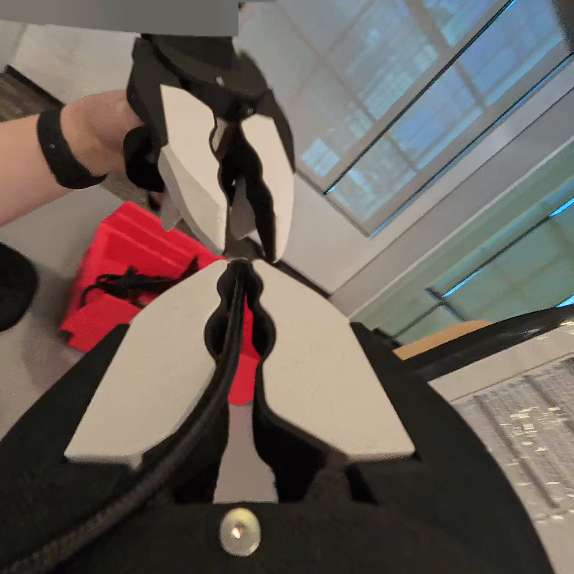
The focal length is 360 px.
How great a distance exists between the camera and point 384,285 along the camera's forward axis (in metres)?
3.546

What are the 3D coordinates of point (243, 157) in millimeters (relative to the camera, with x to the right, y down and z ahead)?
(-26, -73, 199)

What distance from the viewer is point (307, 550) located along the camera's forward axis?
4.9cm

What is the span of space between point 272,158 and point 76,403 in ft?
0.538

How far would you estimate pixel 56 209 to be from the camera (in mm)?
520

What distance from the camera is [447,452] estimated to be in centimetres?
6.9

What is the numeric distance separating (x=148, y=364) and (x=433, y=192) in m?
3.786

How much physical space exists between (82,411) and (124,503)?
0.074 ft

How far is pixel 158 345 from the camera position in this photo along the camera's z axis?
8.5 cm

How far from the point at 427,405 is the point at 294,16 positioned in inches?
119.30

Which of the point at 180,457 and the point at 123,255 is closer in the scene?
the point at 180,457

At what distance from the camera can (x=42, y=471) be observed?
57 millimetres

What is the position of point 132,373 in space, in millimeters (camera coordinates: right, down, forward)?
(-35, 20, 77)

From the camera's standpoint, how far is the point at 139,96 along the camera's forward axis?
0.160m

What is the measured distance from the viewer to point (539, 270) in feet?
15.004

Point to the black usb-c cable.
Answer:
[231,337]
